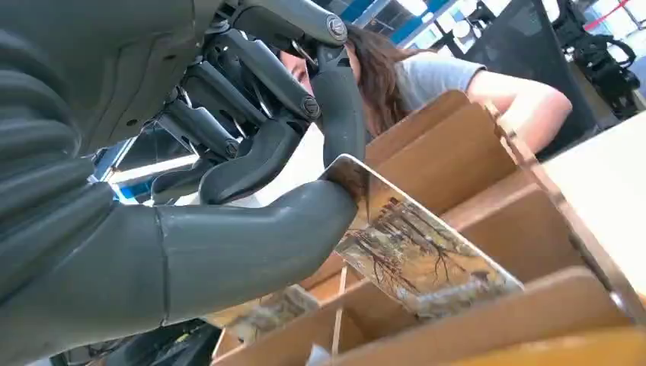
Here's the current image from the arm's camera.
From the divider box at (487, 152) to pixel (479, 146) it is 0.6 cm.
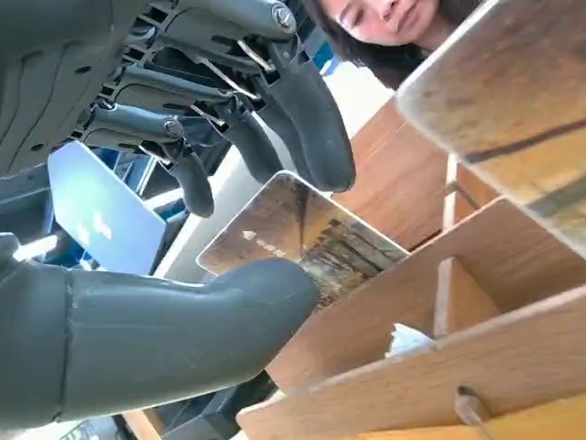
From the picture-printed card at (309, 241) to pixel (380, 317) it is 3.0 cm.
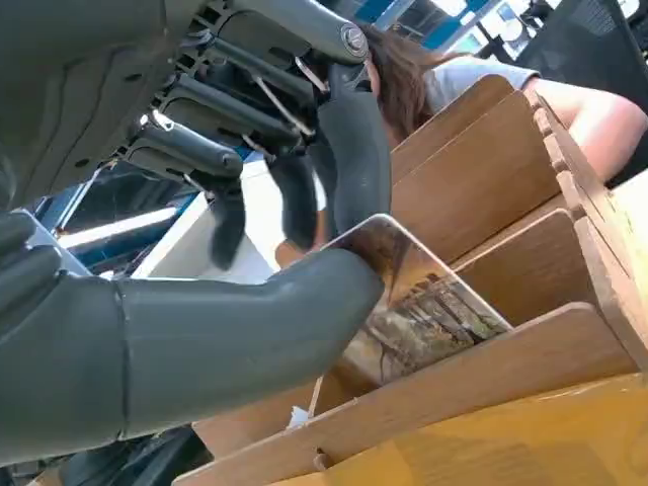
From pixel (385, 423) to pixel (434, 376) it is 2.6 cm.
